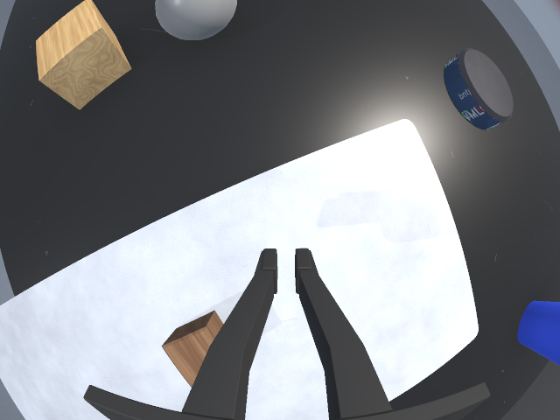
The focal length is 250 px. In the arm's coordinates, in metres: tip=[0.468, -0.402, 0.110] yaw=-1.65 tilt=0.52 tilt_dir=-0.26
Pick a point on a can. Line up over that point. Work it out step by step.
Can: at (478, 89)
Going straight down, the gripper lands at: (279, 253)
Gap right in the picture: about 0.180 m
Gap up in the picture: about 0.137 m
Picture right, in the arm's axes = (cos(yaw), sin(yaw)) = (cos(-1.65), sin(-1.65)) = (-0.079, -0.997)
Picture up, in the arm's axes = (-sin(yaw), cos(yaw)) = (0.997, -0.079)
Move = gap right * picture right + gap up * picture up = 0.180 * (-0.079, -0.997) + 0.137 * (0.997, -0.079) = (0.122, -0.190) m
Goal = tip + move = (0.468, -0.402) + (0.122, -0.190) = (0.590, -0.592) m
Distance to move = sqrt(0.122^2 + (-0.190)^2) = 0.226 m
Lined up before moving (within 0.02 m)? 0.226 >= 0.02, so no
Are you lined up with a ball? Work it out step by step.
Ball: at (194, 17)
Going straight down, the gripper lands at: (279, 253)
Gap right in the picture: about -0.062 m
Gap up in the picture: about 0.163 m
Picture right, in the arm's axes = (cos(yaw), sin(yaw)) = (cos(-1.65), sin(-1.65)) = (-0.079, -0.997)
Picture up, in the arm's axes = (-sin(yaw), cos(yaw)) = (0.997, -0.079)
Move = gap right * picture right + gap up * picture up = -0.062 * (-0.079, -0.997) + 0.163 * (0.997, -0.079) = (0.167, 0.049) m
Goal = tip + move = (0.468, -0.402) + (0.167, 0.049) = (0.635, -0.353) m
Distance to move = sqrt(0.167^2 + 0.049^2) = 0.174 m
Lined up (within 0.02 m)? 0.174 >= 0.02, so no
